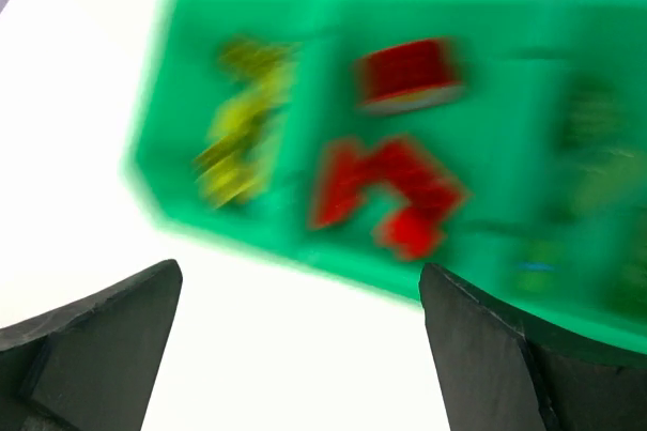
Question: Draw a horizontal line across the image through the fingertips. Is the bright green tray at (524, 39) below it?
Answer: No.

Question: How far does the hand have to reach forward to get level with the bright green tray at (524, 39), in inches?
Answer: 5.6 inches.

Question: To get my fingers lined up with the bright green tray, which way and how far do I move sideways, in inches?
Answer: 4.7 inches to the right.

